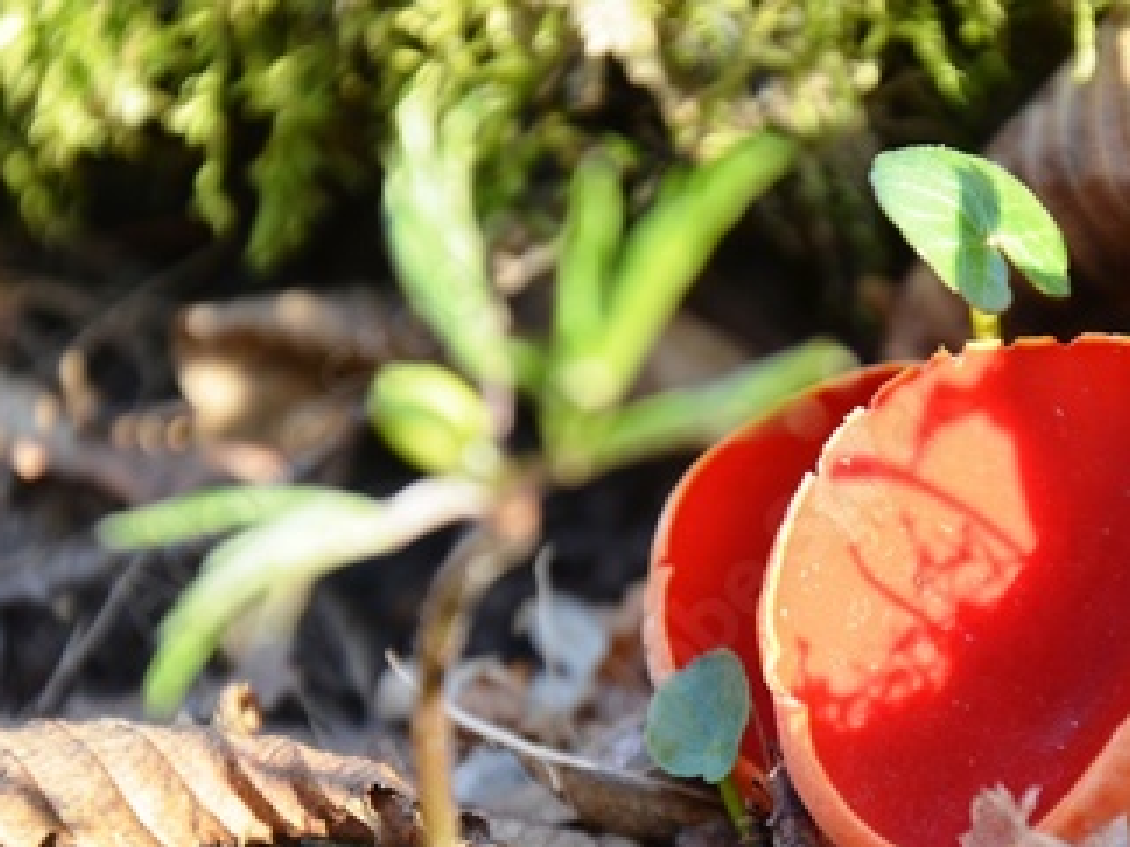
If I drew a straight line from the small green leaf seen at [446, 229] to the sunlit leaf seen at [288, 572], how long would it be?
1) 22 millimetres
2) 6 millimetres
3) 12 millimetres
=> 1) 22 millimetres
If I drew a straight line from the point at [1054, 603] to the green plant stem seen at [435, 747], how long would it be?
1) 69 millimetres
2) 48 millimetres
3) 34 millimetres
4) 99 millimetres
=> 1) 69 millimetres
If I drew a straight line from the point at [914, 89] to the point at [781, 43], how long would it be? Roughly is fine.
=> 16 millimetres.
